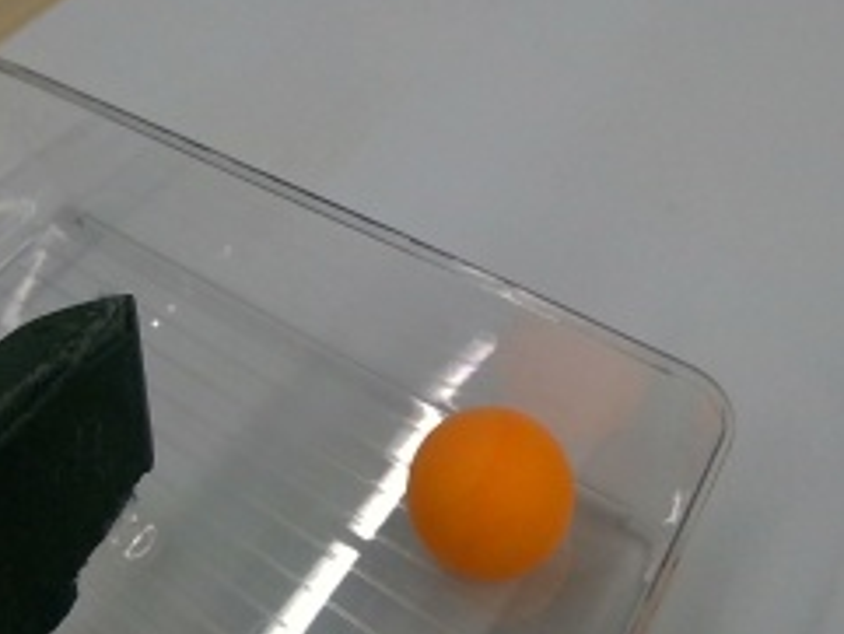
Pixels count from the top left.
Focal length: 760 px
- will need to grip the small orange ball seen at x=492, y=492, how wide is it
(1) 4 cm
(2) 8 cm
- 1
